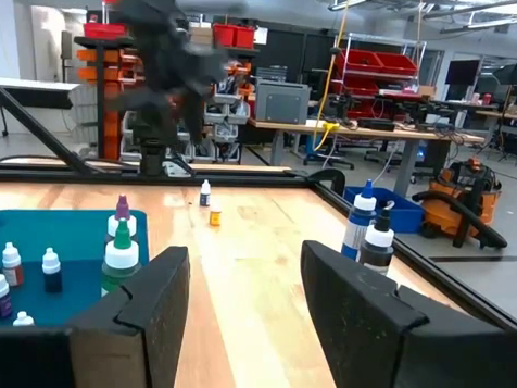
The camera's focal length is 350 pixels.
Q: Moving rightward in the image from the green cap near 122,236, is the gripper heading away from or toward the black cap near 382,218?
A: Toward.
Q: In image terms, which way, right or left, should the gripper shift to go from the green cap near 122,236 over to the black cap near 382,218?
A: Right.
